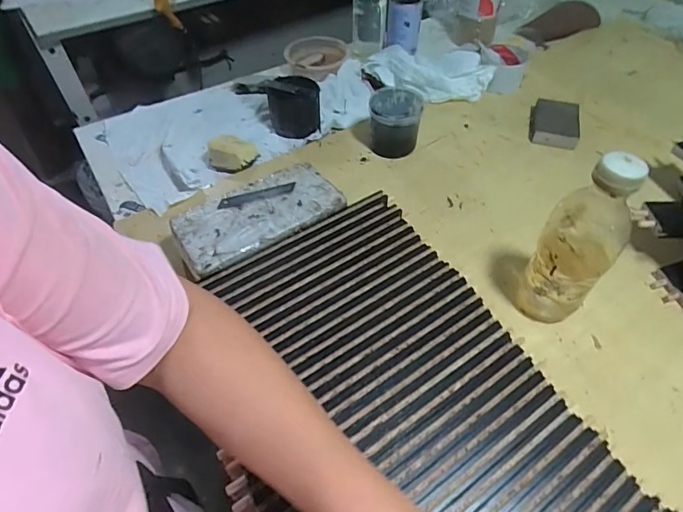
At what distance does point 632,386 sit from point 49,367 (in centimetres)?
53.3

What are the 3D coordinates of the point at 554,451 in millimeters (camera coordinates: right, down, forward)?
(187, 171, 389)

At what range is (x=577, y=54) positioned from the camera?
964mm

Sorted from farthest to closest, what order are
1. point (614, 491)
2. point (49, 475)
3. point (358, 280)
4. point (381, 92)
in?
point (381, 92)
point (358, 280)
point (614, 491)
point (49, 475)

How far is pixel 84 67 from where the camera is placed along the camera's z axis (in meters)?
1.371

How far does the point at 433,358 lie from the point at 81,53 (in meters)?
1.432

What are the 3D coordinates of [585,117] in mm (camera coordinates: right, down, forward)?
(440, -250, 799)

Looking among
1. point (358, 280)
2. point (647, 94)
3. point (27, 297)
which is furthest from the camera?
point (647, 94)

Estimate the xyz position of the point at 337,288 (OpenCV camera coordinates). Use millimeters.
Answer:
(-4, 36, 500)

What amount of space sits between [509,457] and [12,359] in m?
0.370

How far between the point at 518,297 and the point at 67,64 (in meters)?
1.091

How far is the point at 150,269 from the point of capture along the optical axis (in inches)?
11.67

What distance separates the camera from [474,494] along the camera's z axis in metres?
0.370

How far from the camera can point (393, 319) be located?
0.471 m

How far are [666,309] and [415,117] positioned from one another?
41.2 centimetres

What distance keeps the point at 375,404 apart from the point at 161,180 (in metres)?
0.487

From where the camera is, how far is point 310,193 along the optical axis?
0.575 metres

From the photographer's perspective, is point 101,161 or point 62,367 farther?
point 101,161

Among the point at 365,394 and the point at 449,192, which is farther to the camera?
the point at 449,192

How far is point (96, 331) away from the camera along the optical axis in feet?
0.860

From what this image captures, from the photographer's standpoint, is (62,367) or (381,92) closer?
(62,367)

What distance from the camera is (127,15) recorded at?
1039 millimetres

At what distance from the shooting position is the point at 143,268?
0.292 metres
